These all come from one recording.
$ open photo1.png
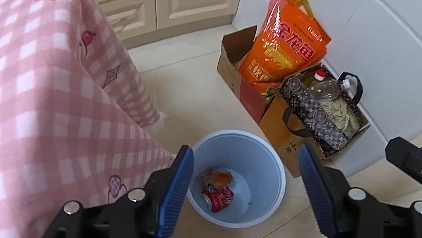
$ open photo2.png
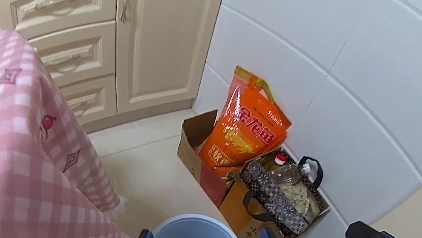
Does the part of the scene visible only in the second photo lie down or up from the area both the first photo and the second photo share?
Up.

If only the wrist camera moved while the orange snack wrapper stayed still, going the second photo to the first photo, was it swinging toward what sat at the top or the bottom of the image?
The bottom.

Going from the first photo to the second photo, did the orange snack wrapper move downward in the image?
Yes.

